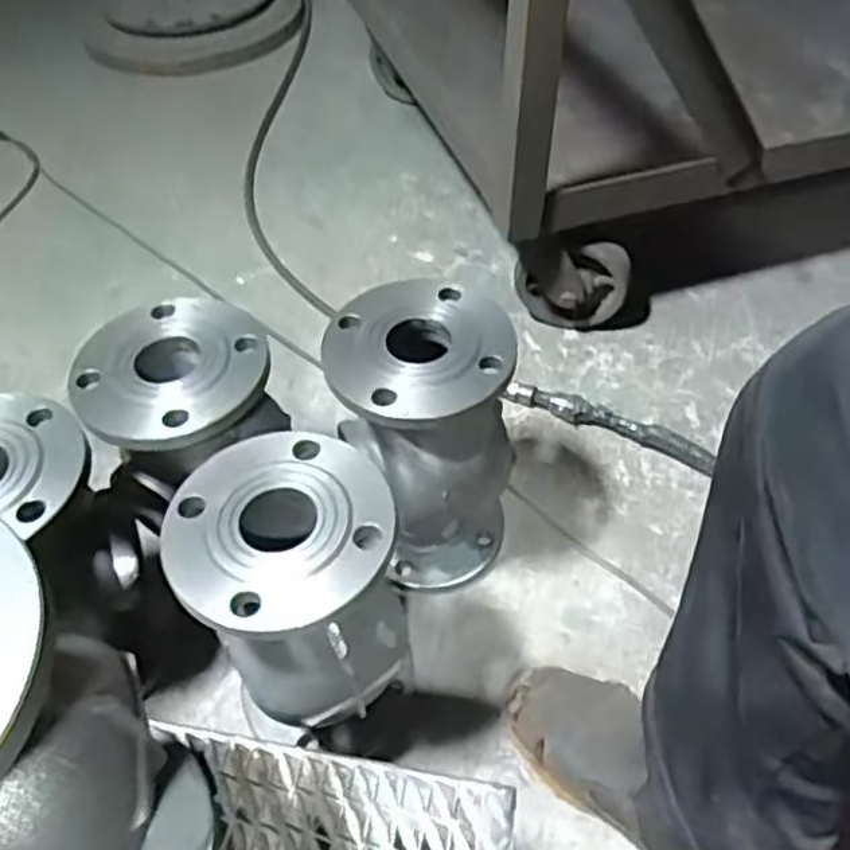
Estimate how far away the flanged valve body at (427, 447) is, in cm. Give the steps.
Edges: (419, 278), (419, 590)
Physical size: about 28.6 cm
Size in pixels = 590 - 278 = 312 px
Focal length: about 810 px
Depth = focal length * physical size / size in pixels = 810 * 28.6 / 312 = 74.2 cm
